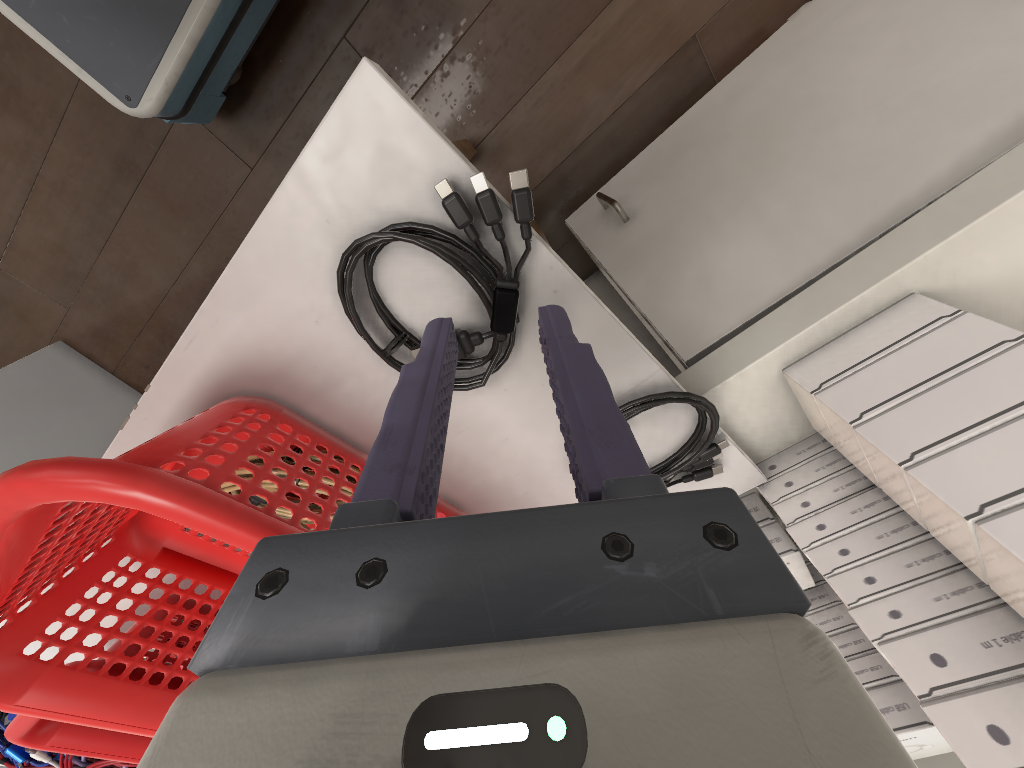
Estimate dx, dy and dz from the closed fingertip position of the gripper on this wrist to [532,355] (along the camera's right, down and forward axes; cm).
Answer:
(1.9, 0.7, 5.6)

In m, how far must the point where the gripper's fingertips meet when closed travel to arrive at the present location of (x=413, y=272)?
0.06

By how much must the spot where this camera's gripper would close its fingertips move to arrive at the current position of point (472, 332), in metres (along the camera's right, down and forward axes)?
(-0.016, -0.005, 0.046)

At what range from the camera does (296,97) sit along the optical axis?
732mm

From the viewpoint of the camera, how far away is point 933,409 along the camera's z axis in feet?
0.62

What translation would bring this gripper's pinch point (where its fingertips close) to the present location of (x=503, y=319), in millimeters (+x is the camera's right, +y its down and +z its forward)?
(2, -9, 29)

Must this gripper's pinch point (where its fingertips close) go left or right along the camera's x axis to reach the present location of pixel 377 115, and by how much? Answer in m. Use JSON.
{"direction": "left", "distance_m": 0.049}

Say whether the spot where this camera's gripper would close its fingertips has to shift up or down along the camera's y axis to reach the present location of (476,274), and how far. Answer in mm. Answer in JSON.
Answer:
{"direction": "up", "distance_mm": 29}

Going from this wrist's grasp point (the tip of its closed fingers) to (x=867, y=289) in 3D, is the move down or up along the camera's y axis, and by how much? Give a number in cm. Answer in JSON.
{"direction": "up", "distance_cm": 3.4}

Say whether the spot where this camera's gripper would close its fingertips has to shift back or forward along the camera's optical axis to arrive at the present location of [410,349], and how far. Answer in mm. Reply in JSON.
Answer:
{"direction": "forward", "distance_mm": 45}

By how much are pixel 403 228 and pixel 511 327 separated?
70mm

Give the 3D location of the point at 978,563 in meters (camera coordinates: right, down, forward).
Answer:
(0.221, 0.085, 0.179)

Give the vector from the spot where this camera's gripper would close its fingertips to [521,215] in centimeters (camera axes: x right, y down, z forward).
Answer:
(1.1, -5.3, 0.7)

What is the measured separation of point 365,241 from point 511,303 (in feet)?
0.24

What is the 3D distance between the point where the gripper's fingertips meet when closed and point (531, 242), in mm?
53

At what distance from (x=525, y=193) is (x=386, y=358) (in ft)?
0.36

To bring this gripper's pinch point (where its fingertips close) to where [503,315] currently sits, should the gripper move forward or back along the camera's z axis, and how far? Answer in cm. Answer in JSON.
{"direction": "forward", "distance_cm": 2.7}

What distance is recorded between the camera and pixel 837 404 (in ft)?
0.72

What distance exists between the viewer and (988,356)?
18.8cm

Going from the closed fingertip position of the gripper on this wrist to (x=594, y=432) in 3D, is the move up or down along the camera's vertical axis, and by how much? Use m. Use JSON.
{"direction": "down", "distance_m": 0.036}
